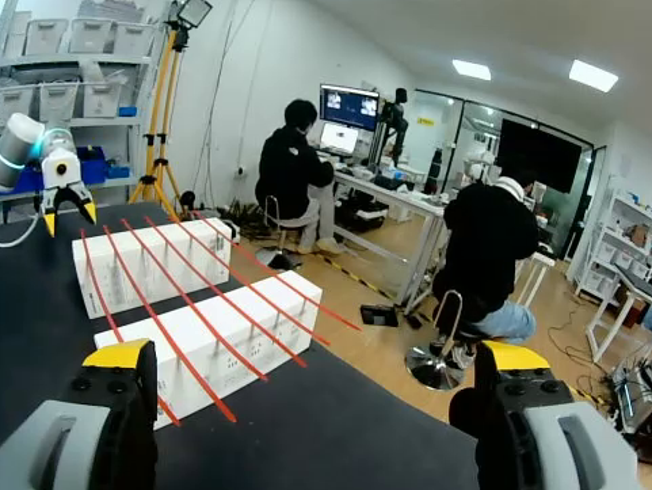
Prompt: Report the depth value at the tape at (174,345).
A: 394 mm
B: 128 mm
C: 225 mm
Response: C

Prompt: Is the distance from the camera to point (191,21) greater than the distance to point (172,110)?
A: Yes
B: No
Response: B

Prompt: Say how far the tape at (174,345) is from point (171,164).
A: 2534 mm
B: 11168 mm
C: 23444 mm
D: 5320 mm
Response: A

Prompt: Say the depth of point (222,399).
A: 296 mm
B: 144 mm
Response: A

